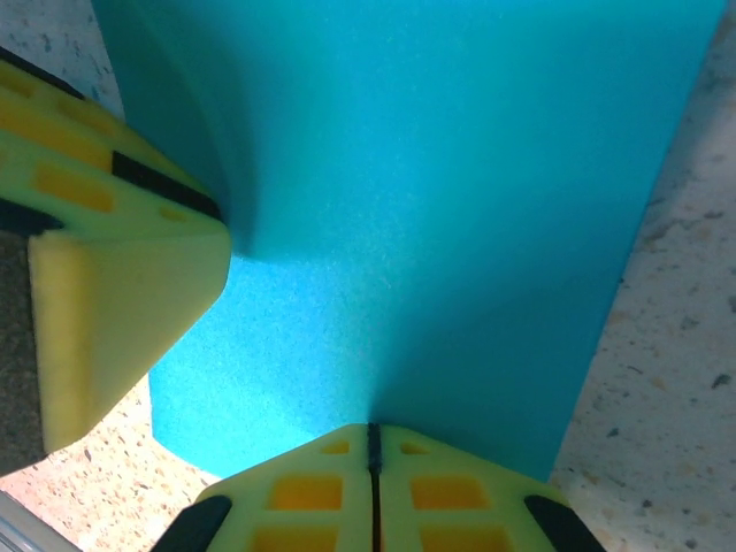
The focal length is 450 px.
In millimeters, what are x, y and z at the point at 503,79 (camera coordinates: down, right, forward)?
(-28, 19, 62)

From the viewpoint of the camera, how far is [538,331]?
0.071m

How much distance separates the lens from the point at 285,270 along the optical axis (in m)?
0.090

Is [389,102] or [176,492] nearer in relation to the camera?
[389,102]

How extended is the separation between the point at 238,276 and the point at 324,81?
0.044m

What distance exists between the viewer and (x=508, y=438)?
0.261 feet

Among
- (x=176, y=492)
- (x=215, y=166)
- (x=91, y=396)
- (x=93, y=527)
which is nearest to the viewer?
(x=91, y=396)

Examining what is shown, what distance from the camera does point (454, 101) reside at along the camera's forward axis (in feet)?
0.216

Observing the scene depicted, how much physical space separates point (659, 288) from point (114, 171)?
0.087 m

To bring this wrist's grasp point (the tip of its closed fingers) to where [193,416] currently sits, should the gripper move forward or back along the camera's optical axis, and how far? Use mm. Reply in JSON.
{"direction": "forward", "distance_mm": 27}

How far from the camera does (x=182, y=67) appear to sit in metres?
0.086

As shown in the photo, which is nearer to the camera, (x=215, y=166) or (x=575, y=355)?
(x=575, y=355)

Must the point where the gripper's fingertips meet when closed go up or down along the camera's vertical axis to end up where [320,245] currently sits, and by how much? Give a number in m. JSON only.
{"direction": "up", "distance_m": 0.041}

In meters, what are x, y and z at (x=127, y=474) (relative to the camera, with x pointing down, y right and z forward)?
(0.065, -0.081, 0.150)

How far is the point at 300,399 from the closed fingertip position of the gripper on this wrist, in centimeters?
2.0

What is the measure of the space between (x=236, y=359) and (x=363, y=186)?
0.176 ft

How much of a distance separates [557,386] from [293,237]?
54 millimetres

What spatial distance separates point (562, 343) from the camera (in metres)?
0.070

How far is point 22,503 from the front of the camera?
20.4 centimetres

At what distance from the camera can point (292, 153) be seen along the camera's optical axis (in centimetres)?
8.1

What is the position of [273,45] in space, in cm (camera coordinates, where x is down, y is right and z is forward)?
(-4.0, -1.6, 7.6)

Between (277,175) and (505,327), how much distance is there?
4.9 centimetres

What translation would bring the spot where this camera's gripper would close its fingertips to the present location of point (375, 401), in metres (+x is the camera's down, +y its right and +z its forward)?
(-0.010, 0.000, -0.003)

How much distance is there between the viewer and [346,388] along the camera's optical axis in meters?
0.093

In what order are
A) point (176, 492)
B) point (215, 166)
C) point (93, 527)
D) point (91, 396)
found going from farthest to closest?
point (93, 527) → point (176, 492) → point (215, 166) → point (91, 396)

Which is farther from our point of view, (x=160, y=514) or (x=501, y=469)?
(x=160, y=514)
